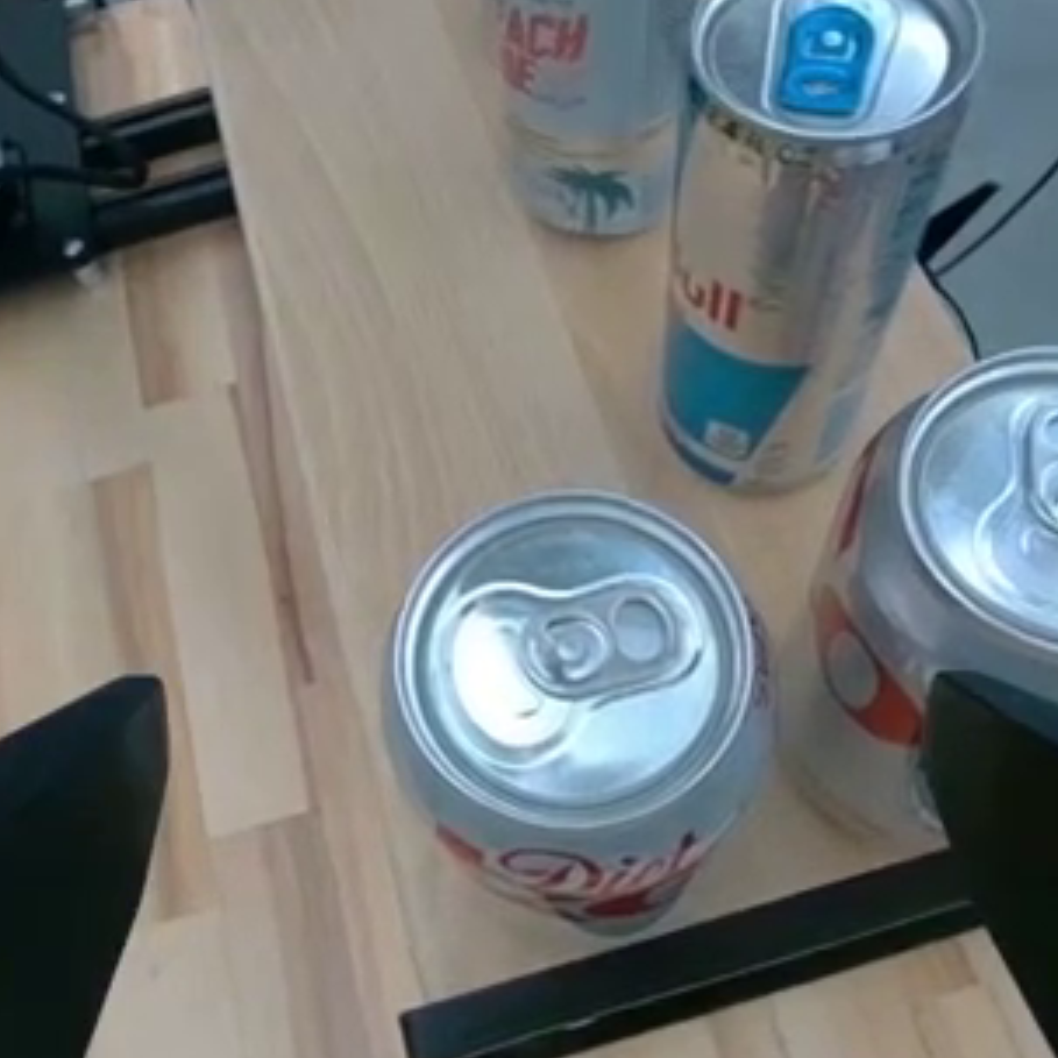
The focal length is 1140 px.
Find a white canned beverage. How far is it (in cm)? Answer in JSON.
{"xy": [581, 672], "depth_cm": 17.1}
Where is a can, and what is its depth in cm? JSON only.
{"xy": [836, 22], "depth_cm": 21.1}
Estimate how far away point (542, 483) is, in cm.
32.3
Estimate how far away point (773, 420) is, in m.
0.280
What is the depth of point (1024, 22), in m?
1.602
